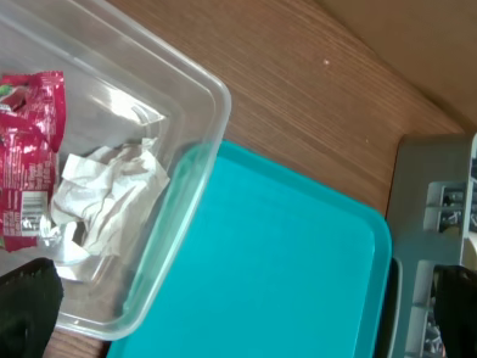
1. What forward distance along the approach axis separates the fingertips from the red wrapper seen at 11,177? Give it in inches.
7
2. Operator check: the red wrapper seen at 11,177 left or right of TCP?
left
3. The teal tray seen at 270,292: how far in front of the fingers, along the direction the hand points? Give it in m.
0.23
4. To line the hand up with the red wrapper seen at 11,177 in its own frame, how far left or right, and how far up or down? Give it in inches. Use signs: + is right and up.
(-7, -3)
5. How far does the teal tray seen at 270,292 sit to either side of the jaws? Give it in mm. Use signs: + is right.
22
